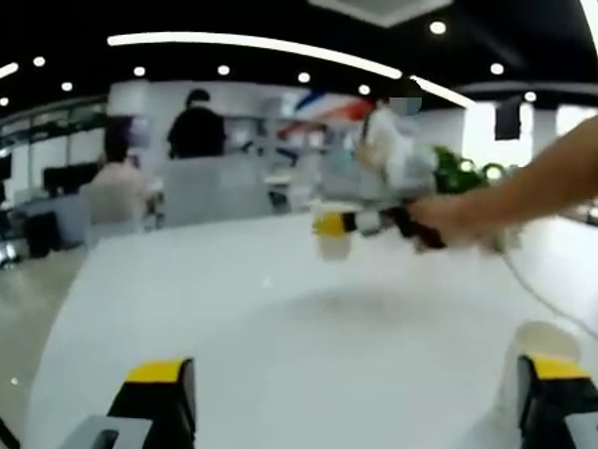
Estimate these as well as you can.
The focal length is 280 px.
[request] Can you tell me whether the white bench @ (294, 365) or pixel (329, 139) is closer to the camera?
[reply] the white bench @ (294, 365)
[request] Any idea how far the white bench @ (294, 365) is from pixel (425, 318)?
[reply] 23 centimeters
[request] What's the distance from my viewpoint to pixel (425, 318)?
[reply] 41 centimeters
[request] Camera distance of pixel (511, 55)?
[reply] 265 centimeters
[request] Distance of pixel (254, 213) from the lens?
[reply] 120 centimeters
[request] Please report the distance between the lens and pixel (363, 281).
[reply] 57 centimeters
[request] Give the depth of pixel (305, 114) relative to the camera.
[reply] 545 centimeters
